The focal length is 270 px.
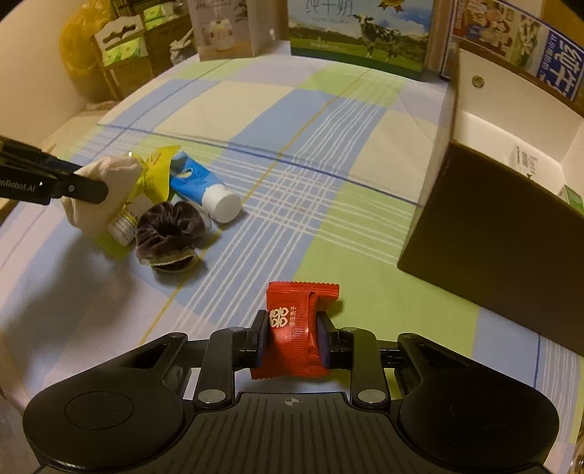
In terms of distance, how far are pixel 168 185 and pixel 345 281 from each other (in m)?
0.19

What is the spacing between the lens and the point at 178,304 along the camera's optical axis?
0.19 metres

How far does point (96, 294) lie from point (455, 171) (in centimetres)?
27.9

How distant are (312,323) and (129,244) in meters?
0.19

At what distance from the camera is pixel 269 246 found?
0.717 feet

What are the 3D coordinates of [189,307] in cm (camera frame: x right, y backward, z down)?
(-7.6, -19.2, 4.0)

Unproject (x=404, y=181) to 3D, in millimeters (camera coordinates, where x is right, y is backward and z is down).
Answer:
(114, -253, -73)

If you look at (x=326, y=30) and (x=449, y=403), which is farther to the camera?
(x=326, y=30)

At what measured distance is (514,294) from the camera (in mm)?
145

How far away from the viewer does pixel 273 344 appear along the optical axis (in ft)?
0.42

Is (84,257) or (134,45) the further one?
(134,45)

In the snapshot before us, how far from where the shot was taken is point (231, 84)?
39.9 centimetres

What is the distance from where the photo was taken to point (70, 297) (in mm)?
196

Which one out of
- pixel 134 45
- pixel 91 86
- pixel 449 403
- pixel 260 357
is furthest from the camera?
pixel 91 86

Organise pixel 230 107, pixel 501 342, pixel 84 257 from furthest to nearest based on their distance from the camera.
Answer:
pixel 230 107 > pixel 84 257 > pixel 501 342

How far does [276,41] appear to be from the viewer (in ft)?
1.76

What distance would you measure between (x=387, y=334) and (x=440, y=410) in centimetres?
13.1

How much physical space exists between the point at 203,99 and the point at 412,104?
12.97 inches

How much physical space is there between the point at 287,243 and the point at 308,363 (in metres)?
0.11

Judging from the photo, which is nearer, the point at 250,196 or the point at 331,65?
the point at 250,196

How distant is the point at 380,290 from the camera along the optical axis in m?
0.19

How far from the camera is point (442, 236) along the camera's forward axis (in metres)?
0.15

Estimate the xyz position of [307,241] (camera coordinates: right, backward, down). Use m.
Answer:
(0.012, -0.220, -0.010)
